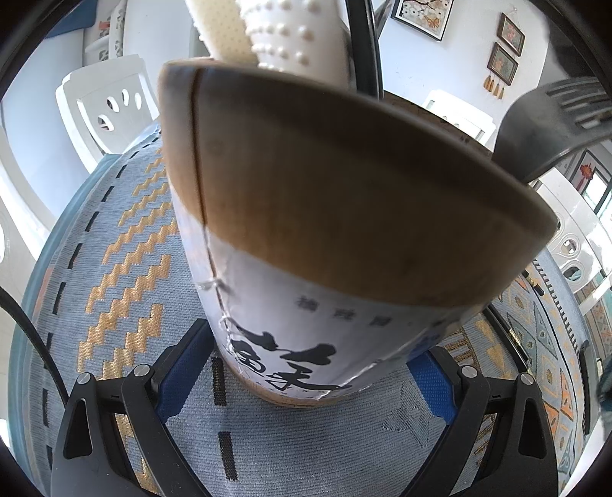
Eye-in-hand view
which one closer to camera, point 335,413 or point 499,330? Point 335,413
which one closer to camera, point 330,440 or point 378,395? Point 330,440
which one closer to camera, point 207,396 or point 145,116? Point 207,396
Where along the depth axis is point 348,424, counting from the camera? About 13.1 in
What distance separates point 330,440 from point 145,116? About 32.2 in
Point 348,424 is how far from point 335,413? About 1.3 in
